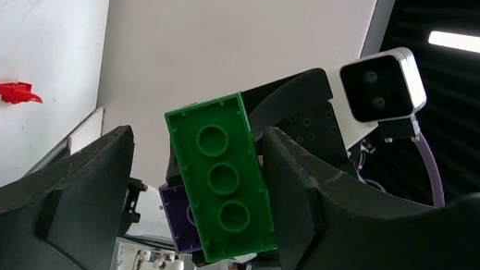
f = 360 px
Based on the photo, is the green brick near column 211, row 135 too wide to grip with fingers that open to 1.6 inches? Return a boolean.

False

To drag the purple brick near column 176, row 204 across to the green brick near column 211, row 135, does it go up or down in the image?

Up

